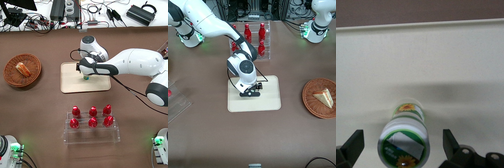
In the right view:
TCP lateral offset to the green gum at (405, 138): right by 0.1 inches
